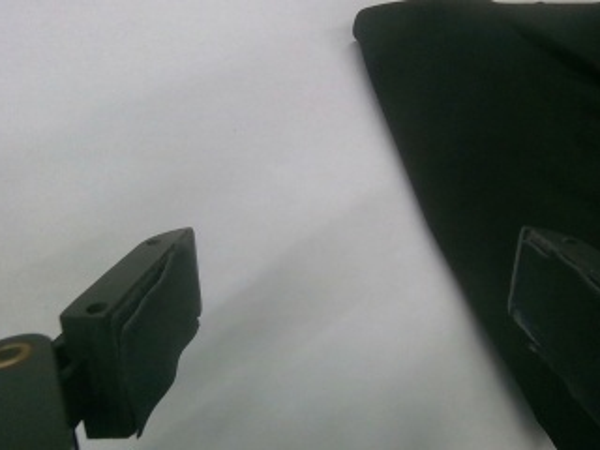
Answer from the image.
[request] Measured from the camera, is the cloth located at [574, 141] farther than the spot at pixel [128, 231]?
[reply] Yes.
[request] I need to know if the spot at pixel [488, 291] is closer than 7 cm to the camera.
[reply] No.
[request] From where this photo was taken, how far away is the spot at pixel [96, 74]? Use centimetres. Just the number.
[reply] 16.6
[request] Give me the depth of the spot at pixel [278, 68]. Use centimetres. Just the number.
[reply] 18.2
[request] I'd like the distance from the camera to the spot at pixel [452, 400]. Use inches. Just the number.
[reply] 5.3
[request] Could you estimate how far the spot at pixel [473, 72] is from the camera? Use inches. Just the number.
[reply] 7.5
